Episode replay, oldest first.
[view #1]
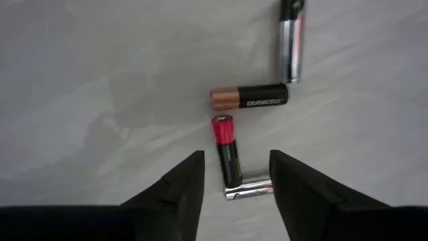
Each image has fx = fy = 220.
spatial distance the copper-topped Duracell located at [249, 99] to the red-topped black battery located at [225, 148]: 36 mm
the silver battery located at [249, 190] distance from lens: 158 mm
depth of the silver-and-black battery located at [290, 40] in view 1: 129 mm
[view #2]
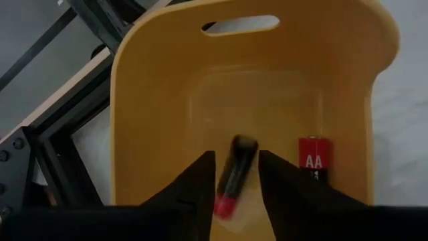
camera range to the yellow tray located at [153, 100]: 114 mm
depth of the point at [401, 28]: 113 mm
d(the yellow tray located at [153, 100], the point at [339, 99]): 94 mm
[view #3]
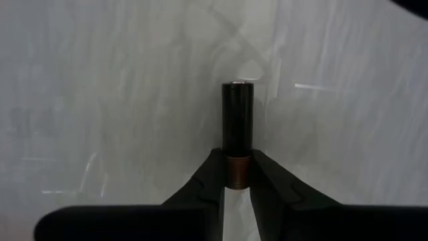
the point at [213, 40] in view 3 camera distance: 90 mm
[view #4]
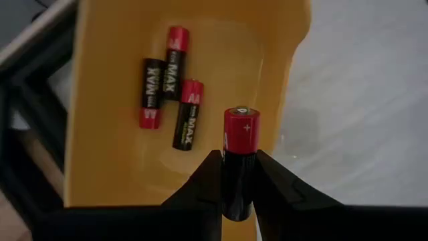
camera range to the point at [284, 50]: 146 mm
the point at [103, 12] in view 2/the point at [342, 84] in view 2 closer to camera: the point at [342, 84] in view 2
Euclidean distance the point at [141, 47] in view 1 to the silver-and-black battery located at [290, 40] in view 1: 89 mm
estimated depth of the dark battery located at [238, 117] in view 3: 87 mm
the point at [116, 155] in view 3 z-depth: 99 mm
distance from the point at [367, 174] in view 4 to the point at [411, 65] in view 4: 78 mm
